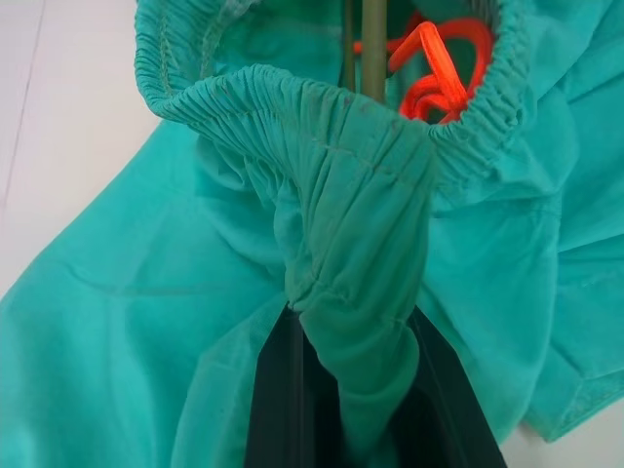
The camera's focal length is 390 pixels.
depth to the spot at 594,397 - 9.9 cm
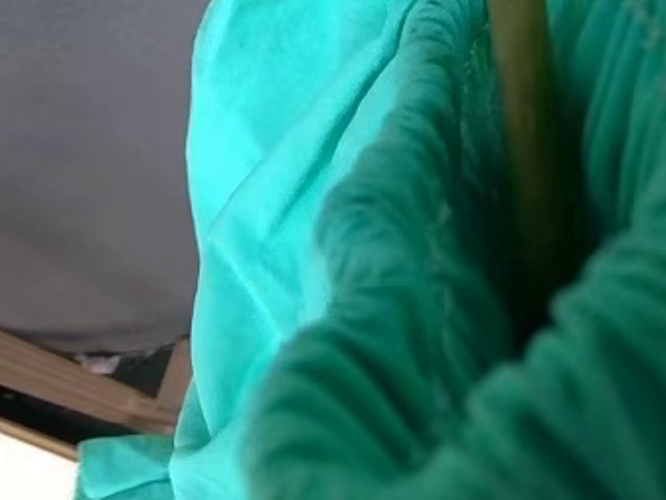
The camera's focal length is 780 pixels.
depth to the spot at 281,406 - 6.7 cm
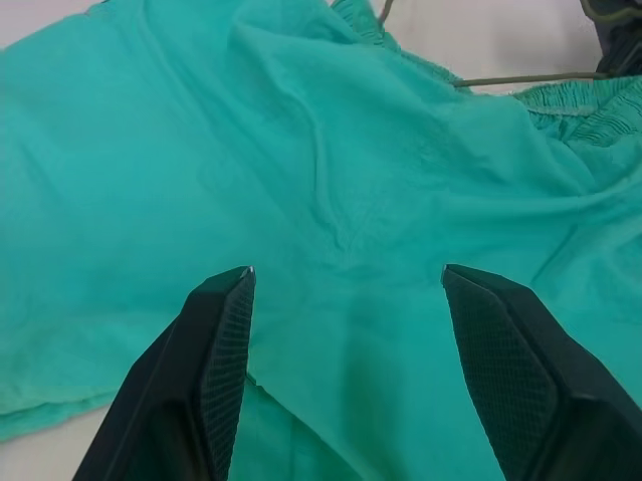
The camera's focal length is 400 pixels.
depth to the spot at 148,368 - 6.6 cm
